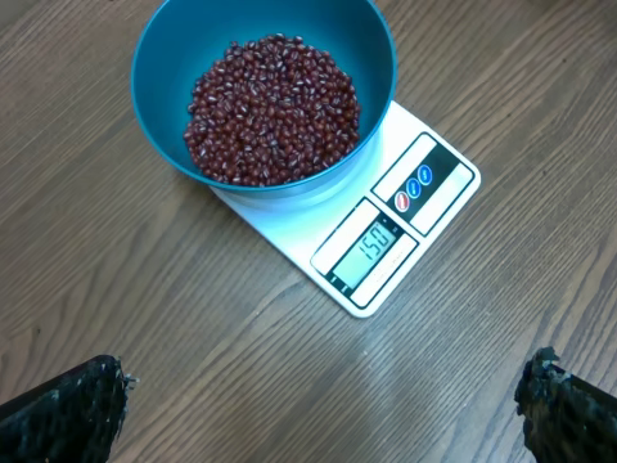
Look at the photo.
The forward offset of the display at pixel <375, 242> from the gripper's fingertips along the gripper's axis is 209mm.
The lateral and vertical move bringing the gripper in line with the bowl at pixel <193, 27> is 96mm left and 73mm up.
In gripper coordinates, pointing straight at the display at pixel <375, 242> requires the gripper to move down.
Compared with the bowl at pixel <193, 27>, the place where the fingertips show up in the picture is lower.
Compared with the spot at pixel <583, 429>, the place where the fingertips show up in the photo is higher.
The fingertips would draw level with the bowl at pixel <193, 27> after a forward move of 260mm.
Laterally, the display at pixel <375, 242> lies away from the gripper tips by 36mm right.
